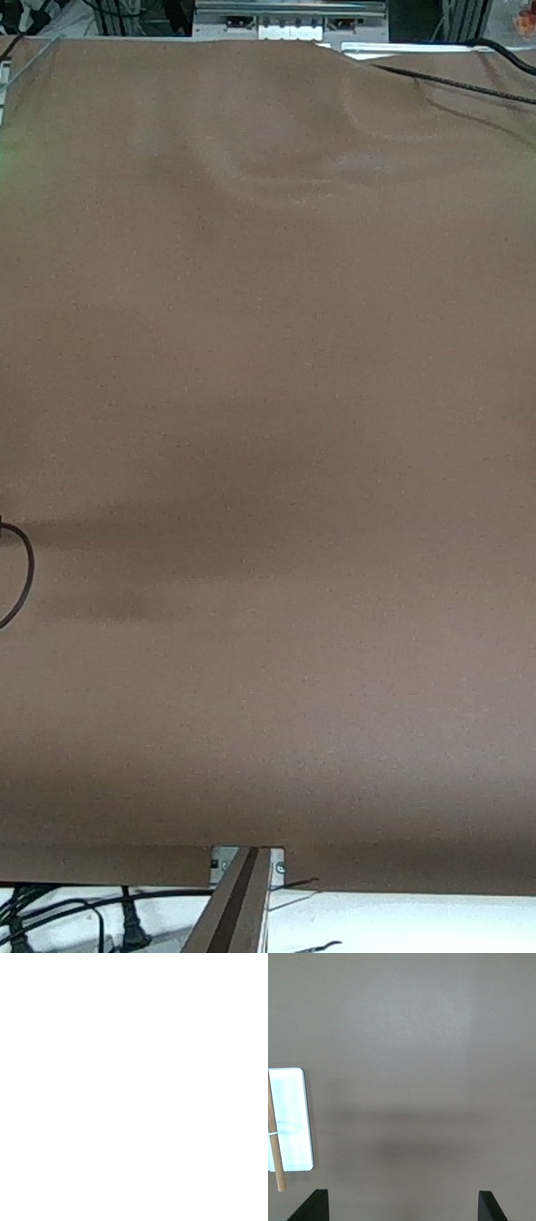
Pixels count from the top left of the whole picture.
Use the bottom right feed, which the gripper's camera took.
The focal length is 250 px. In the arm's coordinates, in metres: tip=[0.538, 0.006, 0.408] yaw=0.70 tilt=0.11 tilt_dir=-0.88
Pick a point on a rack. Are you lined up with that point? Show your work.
Rack: pixel (275, 1130)
Where the gripper would land: (416, 1091)
Offset right in the image ~ -0.270 m
Offset up in the image ~ -0.052 m
Image right, in the arm's axes = (cos(yaw), sin(yaw)) = (cos(0.70), sin(0.70)) = (0.765, 0.644)
Image up, in the arm's axes = (-sin(yaw), cos(yaw)) = (-0.644, 0.765)
Move = offset right * image right + offset up * image up = -0.270 * (0.765, 0.644) + (-0.052) * (-0.644, 0.765) = (-0.173, -0.214) m
Target = tip + move = (0.538, 0.006) + (-0.173, -0.214) = (0.365, -0.208) m
Distance to move = sqrt((-0.173)**2 + (-0.214)**2) = 0.275 m
Lined up (within 0.02 m)? 0.275 >= 0.02, so no
